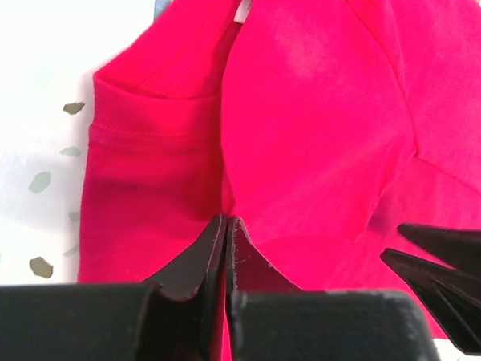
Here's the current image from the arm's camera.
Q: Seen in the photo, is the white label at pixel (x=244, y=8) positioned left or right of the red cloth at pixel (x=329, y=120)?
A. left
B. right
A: A
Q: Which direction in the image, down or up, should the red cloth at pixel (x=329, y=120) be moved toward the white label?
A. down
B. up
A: B
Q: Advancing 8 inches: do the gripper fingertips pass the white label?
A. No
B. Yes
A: B
